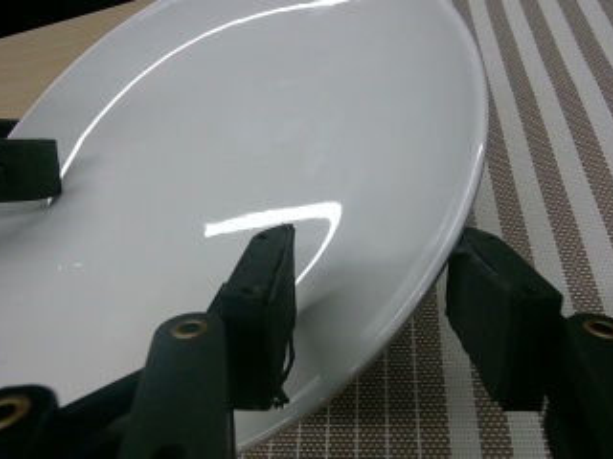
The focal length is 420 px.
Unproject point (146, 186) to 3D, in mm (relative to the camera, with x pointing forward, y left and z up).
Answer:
(169, 63, 17)

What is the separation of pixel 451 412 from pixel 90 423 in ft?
0.46

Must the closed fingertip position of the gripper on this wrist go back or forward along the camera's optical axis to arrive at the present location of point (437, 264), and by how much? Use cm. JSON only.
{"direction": "back", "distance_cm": 2.9}

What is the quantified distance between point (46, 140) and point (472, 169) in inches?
6.33

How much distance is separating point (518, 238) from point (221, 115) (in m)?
0.15

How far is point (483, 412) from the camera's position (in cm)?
15.9

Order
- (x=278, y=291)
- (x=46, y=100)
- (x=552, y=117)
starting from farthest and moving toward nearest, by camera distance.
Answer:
1. (x=552, y=117)
2. (x=46, y=100)
3. (x=278, y=291)

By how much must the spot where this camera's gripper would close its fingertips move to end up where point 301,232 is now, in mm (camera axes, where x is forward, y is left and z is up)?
(7, 18, 6)

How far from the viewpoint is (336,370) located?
0.269 feet

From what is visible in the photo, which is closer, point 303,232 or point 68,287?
point 303,232

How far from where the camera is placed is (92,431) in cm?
6.5

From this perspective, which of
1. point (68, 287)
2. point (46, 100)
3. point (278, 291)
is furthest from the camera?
point (46, 100)

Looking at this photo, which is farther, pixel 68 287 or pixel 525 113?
pixel 525 113

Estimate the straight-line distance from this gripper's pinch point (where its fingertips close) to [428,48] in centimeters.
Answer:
5.9

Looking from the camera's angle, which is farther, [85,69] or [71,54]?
[71,54]

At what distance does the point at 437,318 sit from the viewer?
185mm

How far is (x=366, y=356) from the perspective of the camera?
8.1 centimetres

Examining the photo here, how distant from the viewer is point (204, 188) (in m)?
0.16

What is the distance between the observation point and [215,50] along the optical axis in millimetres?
186

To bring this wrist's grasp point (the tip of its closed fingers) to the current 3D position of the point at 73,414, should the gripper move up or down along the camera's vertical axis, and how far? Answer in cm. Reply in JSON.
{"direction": "down", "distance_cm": 2.1}

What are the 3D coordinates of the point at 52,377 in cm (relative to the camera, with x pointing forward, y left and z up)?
(11.7, 6.8, -4.0)

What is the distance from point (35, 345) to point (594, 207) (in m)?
0.23

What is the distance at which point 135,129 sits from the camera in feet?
0.61

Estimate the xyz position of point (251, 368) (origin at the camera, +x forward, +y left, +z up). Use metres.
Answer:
(0.073, 0.009, -0.024)

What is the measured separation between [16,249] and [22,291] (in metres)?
0.03

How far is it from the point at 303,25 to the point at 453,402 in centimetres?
16.4

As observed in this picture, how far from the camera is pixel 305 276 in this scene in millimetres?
106
